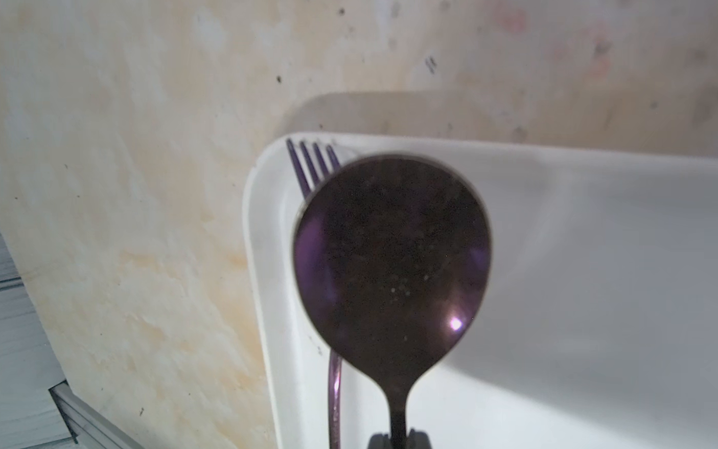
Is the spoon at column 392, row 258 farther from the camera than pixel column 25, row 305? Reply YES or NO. NO.
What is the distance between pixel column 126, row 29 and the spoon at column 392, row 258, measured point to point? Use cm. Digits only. 15.2
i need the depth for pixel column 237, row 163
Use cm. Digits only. 13.9
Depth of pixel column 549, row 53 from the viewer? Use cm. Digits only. 6.7
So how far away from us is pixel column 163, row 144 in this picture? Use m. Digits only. 0.167
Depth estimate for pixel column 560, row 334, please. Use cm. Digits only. 8.0
